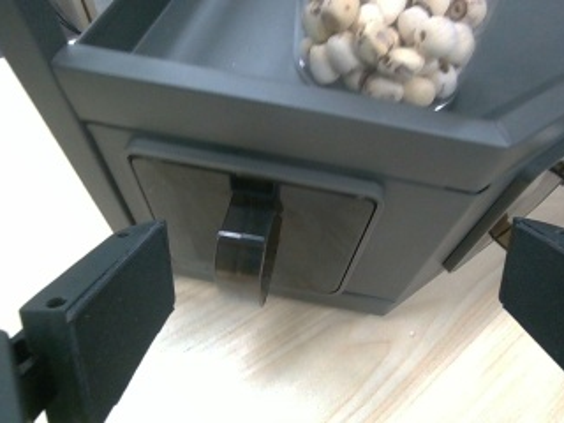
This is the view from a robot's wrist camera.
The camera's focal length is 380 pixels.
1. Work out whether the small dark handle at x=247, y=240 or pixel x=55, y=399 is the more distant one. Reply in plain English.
The small dark handle at x=247, y=240 is the more distant one.
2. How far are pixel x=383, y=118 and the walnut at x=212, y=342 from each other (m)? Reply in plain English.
I don't see the walnut anywhere in the frame.
